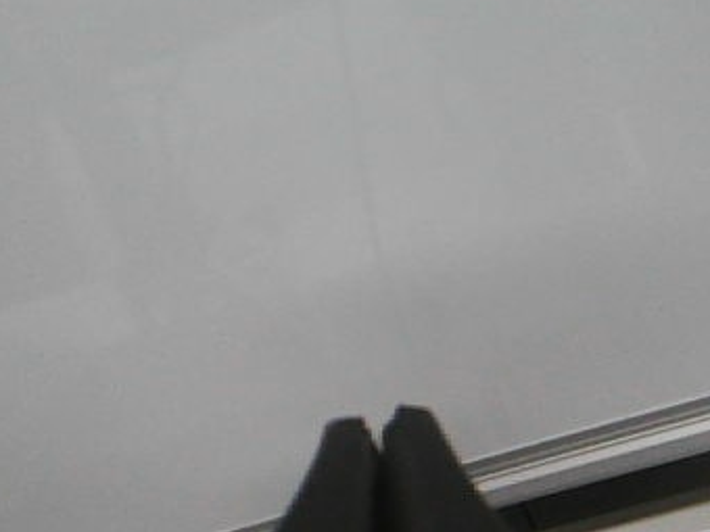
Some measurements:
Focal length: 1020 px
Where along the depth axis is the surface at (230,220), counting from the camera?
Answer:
The camera is 289 mm from the surface at (230,220).
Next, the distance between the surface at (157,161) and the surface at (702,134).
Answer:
roughly 148 mm
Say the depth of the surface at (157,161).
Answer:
The depth is 281 mm.
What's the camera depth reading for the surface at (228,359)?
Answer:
I'd estimate 313 mm.
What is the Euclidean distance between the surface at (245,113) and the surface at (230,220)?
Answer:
Around 33 mm.
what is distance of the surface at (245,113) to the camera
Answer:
Estimated at 273 mm.
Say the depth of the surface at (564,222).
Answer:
About 287 mm.
